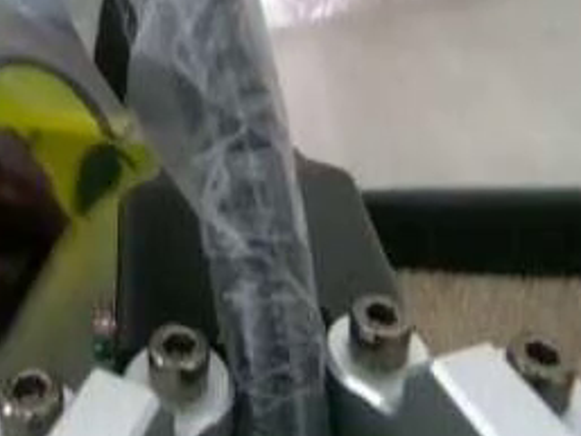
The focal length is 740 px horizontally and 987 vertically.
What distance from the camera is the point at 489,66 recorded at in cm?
43.3

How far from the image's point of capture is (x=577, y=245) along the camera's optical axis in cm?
49.5

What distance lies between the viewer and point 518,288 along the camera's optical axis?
0.51 m

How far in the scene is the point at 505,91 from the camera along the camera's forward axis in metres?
0.44

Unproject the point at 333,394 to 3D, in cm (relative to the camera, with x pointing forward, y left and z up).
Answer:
(9.5, -0.5, -1.6)

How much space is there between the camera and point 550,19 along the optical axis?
0.41 m

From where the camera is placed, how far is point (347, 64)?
457mm

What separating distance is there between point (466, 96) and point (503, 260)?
0.329ft

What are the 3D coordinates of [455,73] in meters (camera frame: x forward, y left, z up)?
(0.440, -0.091, 0.062)

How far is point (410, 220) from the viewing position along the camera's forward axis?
51.8cm

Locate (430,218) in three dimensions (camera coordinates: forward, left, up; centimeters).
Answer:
(51.3, -8.9, 0.1)

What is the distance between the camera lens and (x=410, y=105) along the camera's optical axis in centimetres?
46.5

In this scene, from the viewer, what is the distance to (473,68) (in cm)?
43.6
